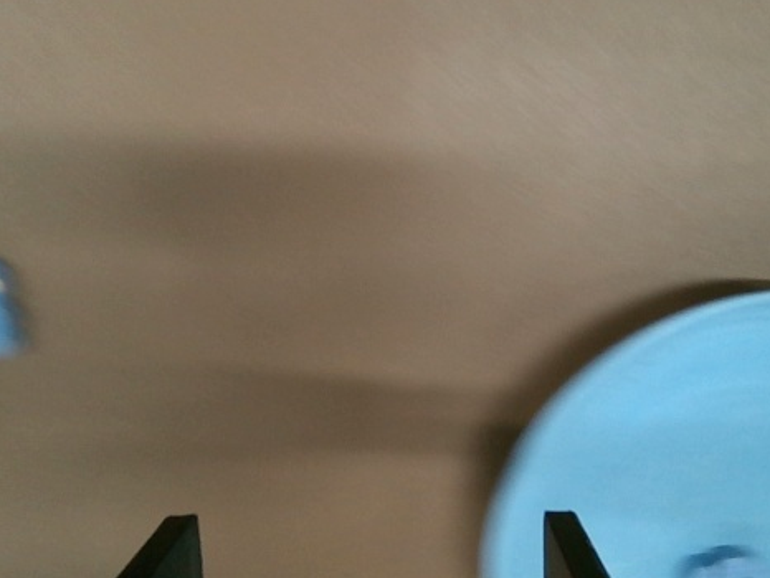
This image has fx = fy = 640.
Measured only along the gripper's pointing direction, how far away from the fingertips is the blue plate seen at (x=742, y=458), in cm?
7.2 cm
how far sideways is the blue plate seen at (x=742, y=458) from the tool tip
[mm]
135 mm to the right
